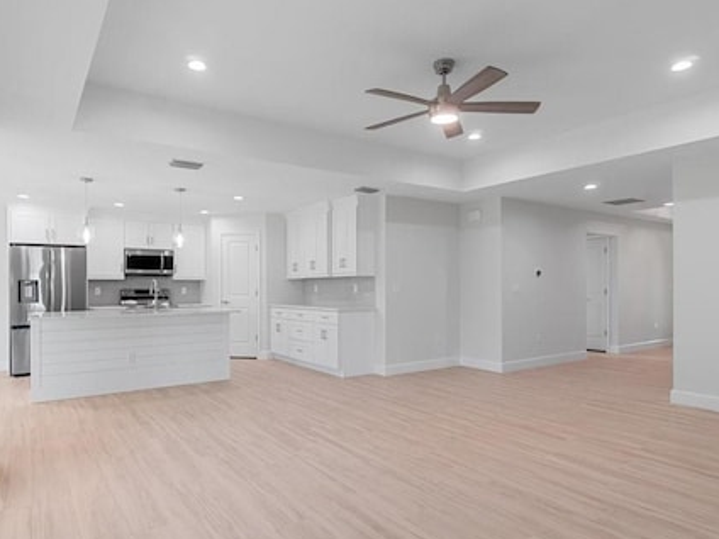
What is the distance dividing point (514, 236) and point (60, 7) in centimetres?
598

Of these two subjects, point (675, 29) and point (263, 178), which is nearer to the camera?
point (675, 29)

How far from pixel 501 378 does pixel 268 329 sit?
3948 mm

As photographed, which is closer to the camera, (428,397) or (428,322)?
(428,397)

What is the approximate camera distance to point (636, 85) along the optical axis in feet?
13.3

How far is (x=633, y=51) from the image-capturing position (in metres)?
3.46

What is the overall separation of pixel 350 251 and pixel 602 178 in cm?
326

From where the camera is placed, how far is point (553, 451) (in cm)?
344

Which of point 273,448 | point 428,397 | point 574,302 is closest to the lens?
point 273,448

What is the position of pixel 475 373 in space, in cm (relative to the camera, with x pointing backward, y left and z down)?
(-650, -159, 145)

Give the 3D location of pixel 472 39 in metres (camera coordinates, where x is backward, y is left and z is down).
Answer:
(-3.26, -0.75, -1.54)

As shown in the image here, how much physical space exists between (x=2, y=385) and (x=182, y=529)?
4.90m

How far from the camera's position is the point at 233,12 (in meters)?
2.87

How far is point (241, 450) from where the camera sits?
3405 mm

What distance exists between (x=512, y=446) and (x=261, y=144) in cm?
351

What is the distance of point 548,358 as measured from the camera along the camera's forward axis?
7.25 meters

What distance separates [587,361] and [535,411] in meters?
3.57

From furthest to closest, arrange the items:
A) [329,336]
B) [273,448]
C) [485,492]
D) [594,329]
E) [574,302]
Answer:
[594,329] → [574,302] → [329,336] → [273,448] → [485,492]

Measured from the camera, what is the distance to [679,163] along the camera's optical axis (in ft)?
16.2

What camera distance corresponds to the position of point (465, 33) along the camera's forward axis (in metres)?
3.17

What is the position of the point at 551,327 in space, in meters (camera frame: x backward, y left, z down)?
(-7.36, -2.97, 0.92)

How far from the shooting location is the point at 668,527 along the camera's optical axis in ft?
7.68

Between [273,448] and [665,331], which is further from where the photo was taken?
[665,331]
